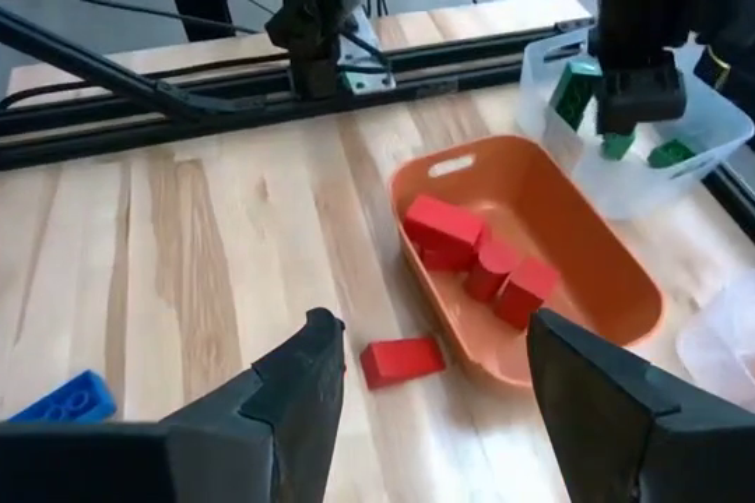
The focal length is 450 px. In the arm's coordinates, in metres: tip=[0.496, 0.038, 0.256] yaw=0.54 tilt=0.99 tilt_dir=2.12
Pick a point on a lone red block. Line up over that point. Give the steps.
Lone red block: pixel (403, 359)
Spot straight below the gripper: (405, 496)
Gap right in the image ~ -0.001 m
Gap up in the image ~ 0.094 m
Image right, in the arm's axes = (cos(yaw), sin(yaw)) = (cos(0.54), sin(0.54)) = (0.858, 0.514)
Image up, in the arm's axes = (-sin(yaw), cos(yaw)) = (-0.514, 0.858)
Move = gap right * image right + gap up * image up = -0.001 * (0.858, 0.514) + 0.094 * (-0.514, 0.858) = (-0.049, 0.080) m
New position = tip + move = (0.496, 0.038) + (-0.049, 0.080) = (0.447, 0.118) m
Length of the move = sqrt((-0.049)**2 + 0.080**2) = 0.094 m
Lined up before moving (within 0.02 m)? 0.094 >= 0.02, so no
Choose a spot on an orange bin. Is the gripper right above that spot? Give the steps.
Orange bin: pixel (606, 302)
Spot straight below the gripper: (405, 496)
Gap right in the image ~ 0.165 m
Gap up in the image ~ 0.138 m
Image right, in the arm's axes = (cos(yaw), sin(yaw)) = (cos(0.54), sin(0.54)) = (0.858, 0.514)
Image up, in the arm's axes = (-sin(yaw), cos(yaw)) = (-0.514, 0.858)
Move = gap right * image right + gap up * image up = 0.165 * (0.858, 0.514) + 0.138 * (-0.514, 0.858) = (0.071, 0.203) m
New position = tip + move = (0.496, 0.038) + (0.071, 0.203) = (0.567, 0.241) m
Length of the move = sqrt(0.071**2 + 0.203**2) = 0.215 m
Lined up (within 0.02 m)? 0.215 >= 0.02, so no
